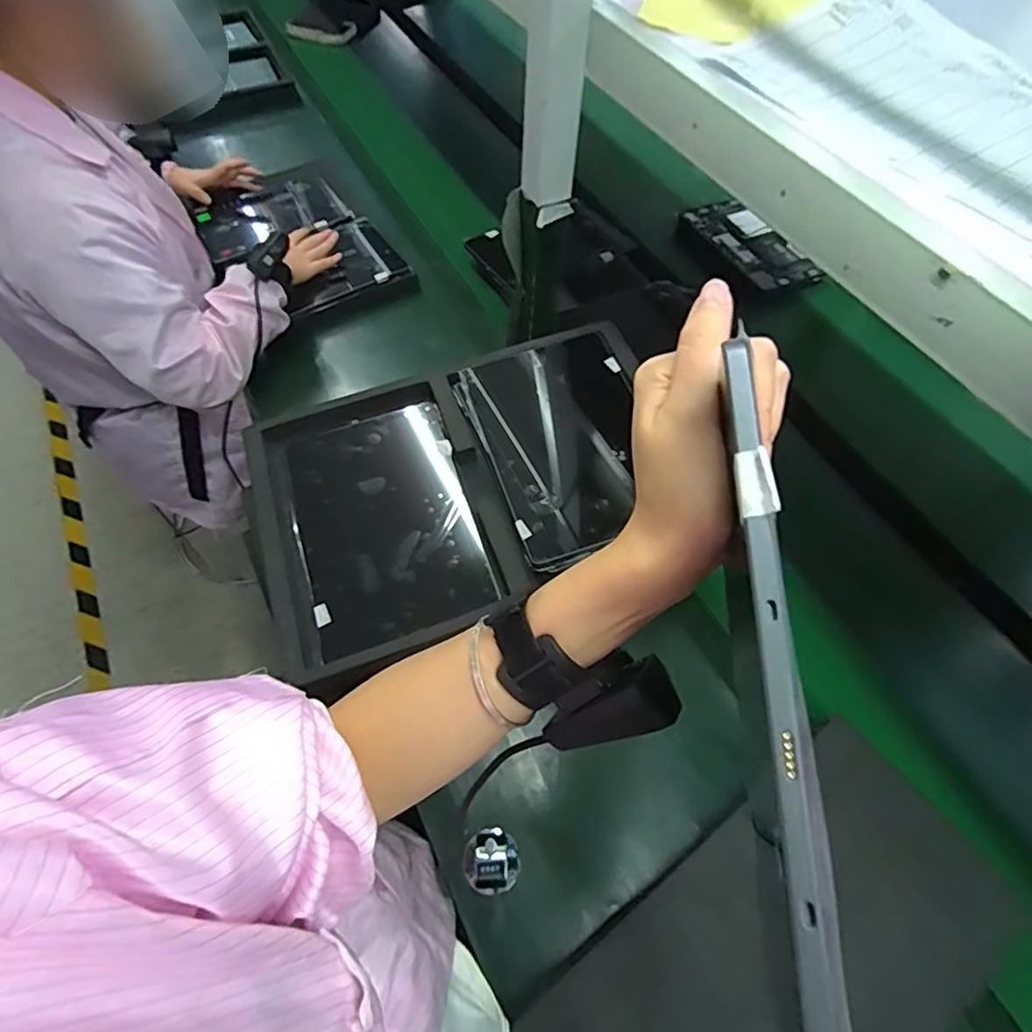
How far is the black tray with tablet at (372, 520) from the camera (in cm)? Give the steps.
Edges: (333, 400), (423, 649)
True span ≈ 26.4 cm
Span in the image = √((423 - 333)² + (649 - 400)²) = 265 px
Focal length ≈ 600 px
Distance from the camera = focal length × true span / span in the image = 600 × 26.4 / 265 = 59.8 cm
